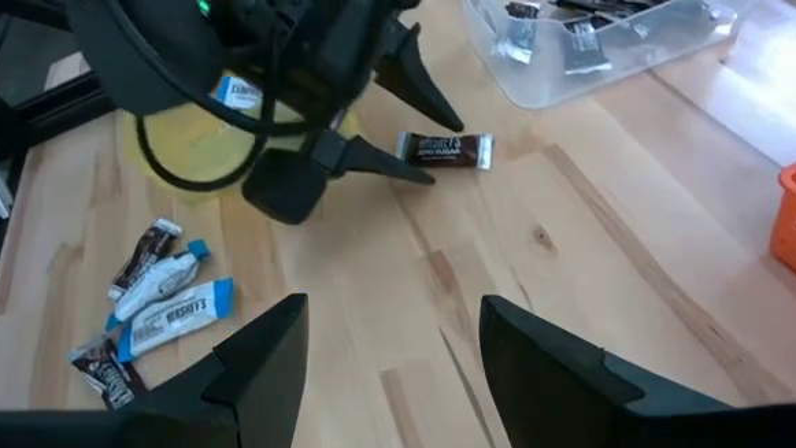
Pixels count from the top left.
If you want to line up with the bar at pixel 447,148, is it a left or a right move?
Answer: right
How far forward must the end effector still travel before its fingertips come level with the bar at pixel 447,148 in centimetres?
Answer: approx. 23.8 centimetres
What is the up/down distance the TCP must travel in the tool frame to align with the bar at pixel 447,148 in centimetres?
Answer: up 0.6 centimetres
